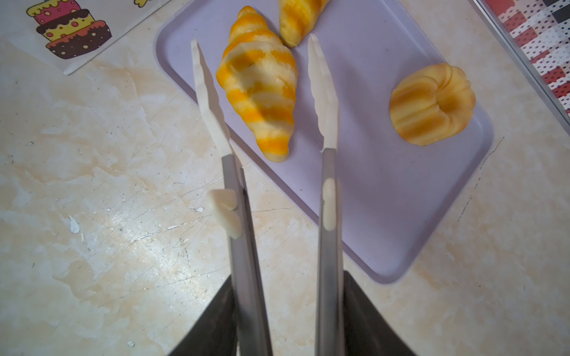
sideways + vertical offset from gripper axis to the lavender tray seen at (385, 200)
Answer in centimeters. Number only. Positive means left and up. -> (-12.7, -5.7)
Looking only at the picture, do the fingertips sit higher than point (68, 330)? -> yes
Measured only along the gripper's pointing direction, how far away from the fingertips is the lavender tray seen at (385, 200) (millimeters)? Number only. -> 158
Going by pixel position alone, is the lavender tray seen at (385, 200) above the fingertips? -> yes
